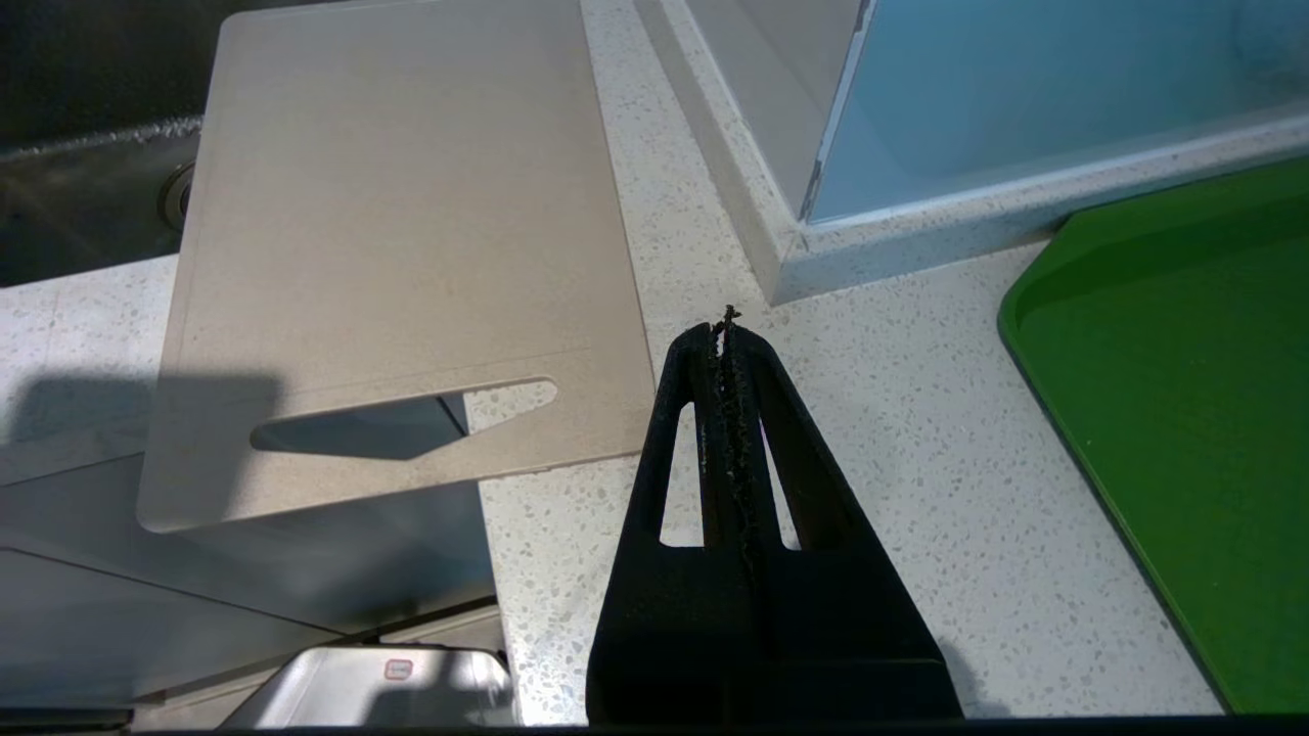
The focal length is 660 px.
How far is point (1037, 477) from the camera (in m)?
0.323
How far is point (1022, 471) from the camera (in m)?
0.325
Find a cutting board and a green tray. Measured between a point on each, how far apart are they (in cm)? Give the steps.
Cutting board: at (406, 264), depth: about 36.7 cm
Green tray: at (1157, 308), depth: about 37.1 cm
Offset in the image plane: about 42.5 cm
Depth offset = 37.1 - 36.7 = 0.4 cm
Straight-line distance = sqrt(offset in the image plane^2 + depth offset^2) = sqrt(42.5^2 + 0.4^2) = 42.5 cm
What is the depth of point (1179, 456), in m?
0.329
